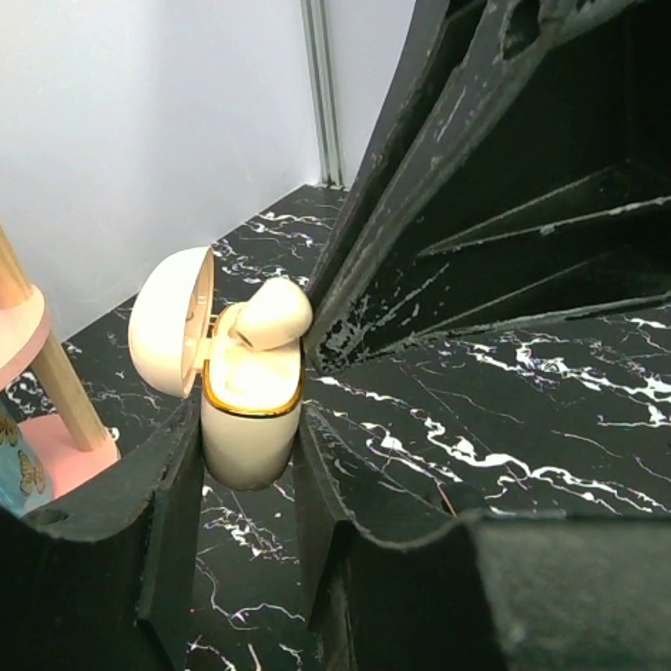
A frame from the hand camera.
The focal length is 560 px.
Question: What's the depth to the cream-white charging case at (250,388)? Reply in plain English.
Answer: The cream-white charging case at (250,388) lies at roughly 119 mm from the camera.

Question: How wide does the hand have to open to take the earbud at (275,316)? Reply in plain English.
Answer: To grasp the earbud at (275,316), the gripper must open about 17 mm.

